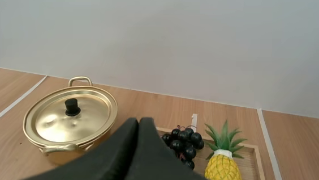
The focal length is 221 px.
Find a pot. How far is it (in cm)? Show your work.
Position in the image: (70, 119)
Opposite edges: (36, 145), (107, 92)
Apparent span = √((107 − 36)² + (145 − 92)²) = 89 px
Real span ≈ 16.7 cm
Depth = focal length × real span / apparent span = 221 × 16.7 / 89 = 41.5 cm
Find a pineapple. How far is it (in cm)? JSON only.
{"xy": [224, 171], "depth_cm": 33.8}
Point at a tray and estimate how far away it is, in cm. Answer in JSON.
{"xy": [261, 169], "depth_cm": 39.3}
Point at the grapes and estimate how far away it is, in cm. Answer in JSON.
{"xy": [184, 141], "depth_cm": 39.7}
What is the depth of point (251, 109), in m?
0.57
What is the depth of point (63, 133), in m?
0.38
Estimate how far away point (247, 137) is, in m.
0.49
